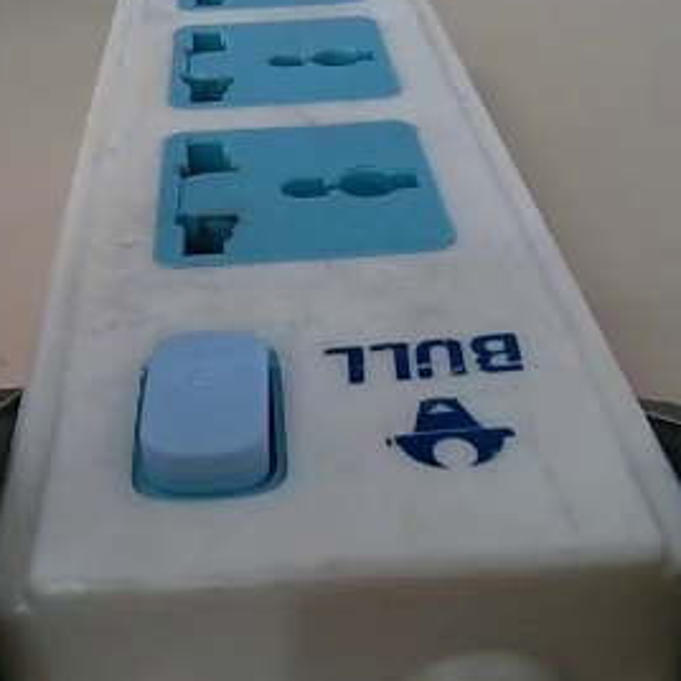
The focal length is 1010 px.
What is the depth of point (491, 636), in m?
0.074
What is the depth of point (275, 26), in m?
0.158
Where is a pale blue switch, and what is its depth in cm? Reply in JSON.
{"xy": [207, 420], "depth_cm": 8.0}
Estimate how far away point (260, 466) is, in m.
0.077
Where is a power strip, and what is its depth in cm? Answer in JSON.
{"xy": [341, 501], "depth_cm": 7.6}
